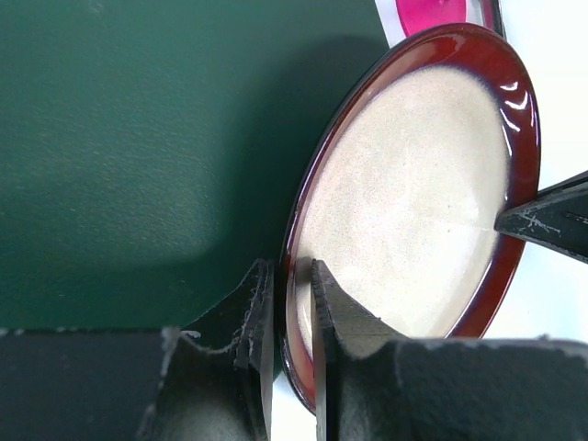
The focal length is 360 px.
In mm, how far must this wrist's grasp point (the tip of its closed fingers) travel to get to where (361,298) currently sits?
45

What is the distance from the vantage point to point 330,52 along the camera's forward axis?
0.537ft

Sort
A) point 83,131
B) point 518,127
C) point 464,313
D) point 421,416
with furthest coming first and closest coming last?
point 464,313 > point 518,127 > point 83,131 > point 421,416

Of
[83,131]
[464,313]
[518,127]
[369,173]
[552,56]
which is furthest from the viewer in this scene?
[552,56]

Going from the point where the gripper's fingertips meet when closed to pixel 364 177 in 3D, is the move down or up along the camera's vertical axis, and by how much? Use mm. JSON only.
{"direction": "up", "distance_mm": 38}

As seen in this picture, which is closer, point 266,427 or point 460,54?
point 266,427

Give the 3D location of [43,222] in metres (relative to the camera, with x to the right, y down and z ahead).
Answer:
(-0.073, 0.000, 0.103)

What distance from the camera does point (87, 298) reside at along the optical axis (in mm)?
112

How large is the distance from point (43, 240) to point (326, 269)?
3.48 inches

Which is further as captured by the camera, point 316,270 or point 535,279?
point 535,279

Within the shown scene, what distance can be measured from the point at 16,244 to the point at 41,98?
4.2cm

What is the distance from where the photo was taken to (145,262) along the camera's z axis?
0.12 meters

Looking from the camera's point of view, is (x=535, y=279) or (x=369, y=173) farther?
(x=535, y=279)

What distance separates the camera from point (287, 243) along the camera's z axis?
123 millimetres

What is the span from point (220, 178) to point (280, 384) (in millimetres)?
102

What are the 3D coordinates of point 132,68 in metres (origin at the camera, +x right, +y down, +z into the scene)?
(-0.052, -0.050, 0.114)

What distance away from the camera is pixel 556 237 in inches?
8.84

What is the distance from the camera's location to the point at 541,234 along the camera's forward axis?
227mm

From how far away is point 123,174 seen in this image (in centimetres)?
11.4

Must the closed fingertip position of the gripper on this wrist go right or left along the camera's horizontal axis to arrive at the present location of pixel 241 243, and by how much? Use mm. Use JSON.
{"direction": "left", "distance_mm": 21}

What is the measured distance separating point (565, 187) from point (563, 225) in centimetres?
2.3

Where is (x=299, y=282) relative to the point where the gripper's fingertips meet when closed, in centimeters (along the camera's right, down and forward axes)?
(0.2, 0.6, -0.4)

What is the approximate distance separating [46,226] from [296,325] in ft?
0.30

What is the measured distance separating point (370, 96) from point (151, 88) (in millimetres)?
83

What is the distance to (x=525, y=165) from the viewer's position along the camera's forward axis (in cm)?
22.6

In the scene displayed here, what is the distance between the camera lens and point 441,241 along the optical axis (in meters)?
0.21

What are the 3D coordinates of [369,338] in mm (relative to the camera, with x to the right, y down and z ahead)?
(15, 23, 71)
